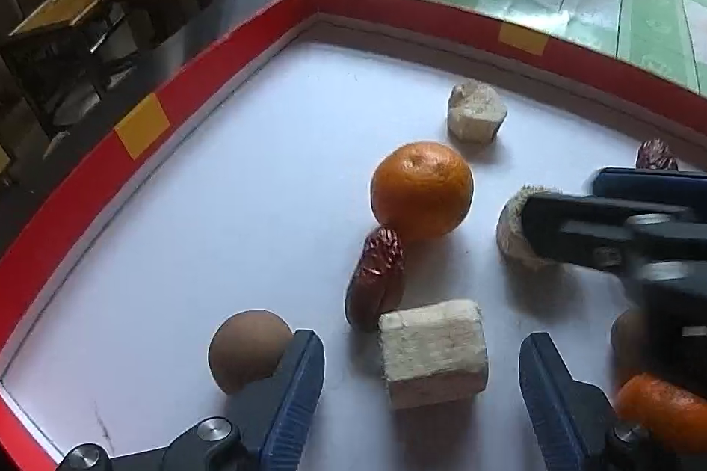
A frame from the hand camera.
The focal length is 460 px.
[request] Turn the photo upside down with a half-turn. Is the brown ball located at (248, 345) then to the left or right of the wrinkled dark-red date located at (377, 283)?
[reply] right
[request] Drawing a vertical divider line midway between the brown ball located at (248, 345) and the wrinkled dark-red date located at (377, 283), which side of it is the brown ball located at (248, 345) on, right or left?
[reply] left
